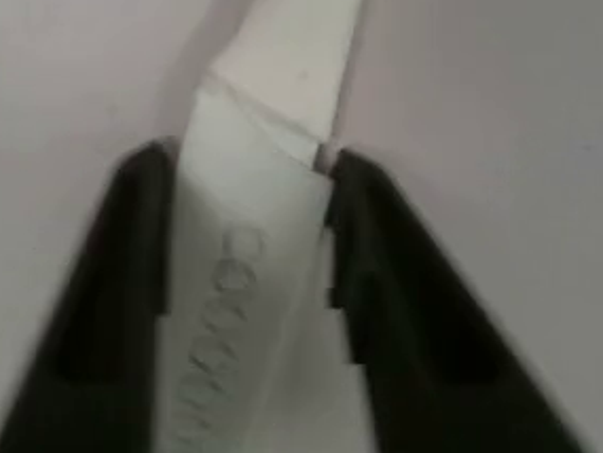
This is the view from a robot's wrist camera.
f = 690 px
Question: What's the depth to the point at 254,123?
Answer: 0.105 metres

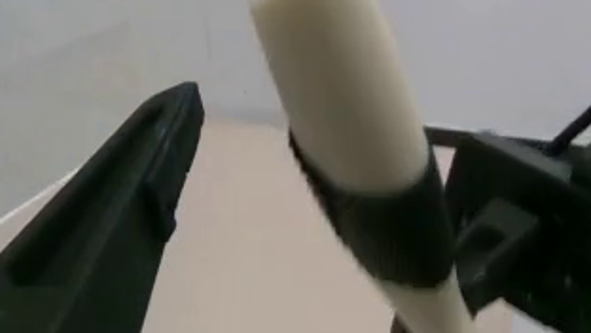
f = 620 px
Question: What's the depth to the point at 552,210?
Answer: 0.195 metres

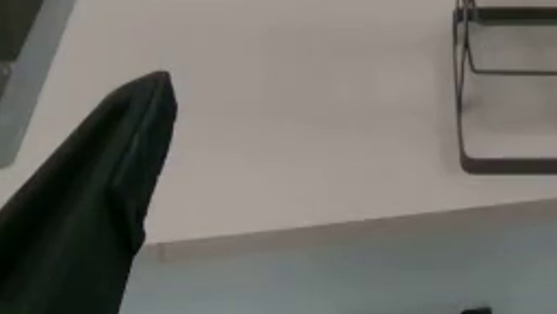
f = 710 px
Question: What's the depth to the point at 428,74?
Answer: 0.443 metres

